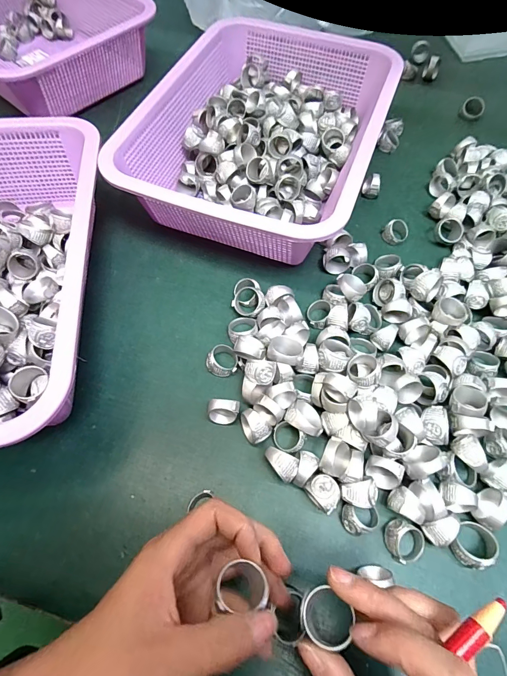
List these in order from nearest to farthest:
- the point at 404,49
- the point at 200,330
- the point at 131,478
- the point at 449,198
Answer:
the point at 131,478 < the point at 200,330 < the point at 449,198 < the point at 404,49

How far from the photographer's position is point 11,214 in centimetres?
37.1

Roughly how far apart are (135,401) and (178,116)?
0.305 meters

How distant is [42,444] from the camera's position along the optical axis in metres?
0.285

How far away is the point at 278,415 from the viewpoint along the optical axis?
276 mm

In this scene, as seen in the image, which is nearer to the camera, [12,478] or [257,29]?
[12,478]

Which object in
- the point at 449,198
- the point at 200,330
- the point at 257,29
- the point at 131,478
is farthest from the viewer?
the point at 257,29

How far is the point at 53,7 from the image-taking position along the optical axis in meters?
0.543

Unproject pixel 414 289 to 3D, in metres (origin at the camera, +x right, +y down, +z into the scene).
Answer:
(0.142, -0.043, 0.322)

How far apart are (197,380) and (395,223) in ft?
0.829

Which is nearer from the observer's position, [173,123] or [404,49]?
[173,123]

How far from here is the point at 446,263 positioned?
1.092ft

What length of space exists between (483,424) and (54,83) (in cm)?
55.3

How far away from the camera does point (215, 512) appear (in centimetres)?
18.9

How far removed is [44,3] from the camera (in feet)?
1.764

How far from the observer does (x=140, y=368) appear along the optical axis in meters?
0.316

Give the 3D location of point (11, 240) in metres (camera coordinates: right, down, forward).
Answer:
(-0.215, -0.087, 0.324)

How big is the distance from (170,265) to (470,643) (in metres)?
0.341

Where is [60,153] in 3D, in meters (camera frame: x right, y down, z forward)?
(-0.191, -0.182, 0.361)

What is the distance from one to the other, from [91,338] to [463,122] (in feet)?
1.725

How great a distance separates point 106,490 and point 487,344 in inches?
12.95

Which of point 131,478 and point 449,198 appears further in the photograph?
point 449,198

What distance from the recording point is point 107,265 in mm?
366
